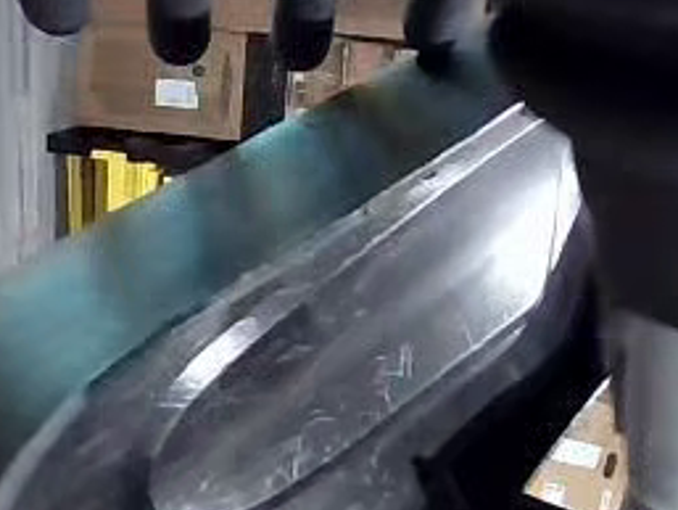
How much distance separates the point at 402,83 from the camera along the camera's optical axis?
13.1cm

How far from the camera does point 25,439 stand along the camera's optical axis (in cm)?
8.4

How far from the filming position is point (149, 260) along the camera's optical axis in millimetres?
99

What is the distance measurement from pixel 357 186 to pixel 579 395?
205 mm

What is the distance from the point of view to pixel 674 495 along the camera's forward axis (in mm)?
74

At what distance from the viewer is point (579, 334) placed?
294mm

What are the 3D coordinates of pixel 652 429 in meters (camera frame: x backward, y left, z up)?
(-0.072, -0.026, -0.015)

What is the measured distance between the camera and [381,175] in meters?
0.110

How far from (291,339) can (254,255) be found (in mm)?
75

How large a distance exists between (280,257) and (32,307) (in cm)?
3.1

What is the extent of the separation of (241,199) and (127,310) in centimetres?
2.2

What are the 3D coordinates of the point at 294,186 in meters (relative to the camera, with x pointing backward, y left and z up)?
(-0.108, 0.006, 0.009)

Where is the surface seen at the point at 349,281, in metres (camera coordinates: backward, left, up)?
(-0.179, -0.002, -0.006)

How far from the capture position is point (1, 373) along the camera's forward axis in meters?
0.090

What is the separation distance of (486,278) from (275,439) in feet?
0.267

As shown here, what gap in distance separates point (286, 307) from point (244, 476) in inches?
1.58

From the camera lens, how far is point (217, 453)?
16.4 centimetres

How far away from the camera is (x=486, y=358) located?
24.6cm
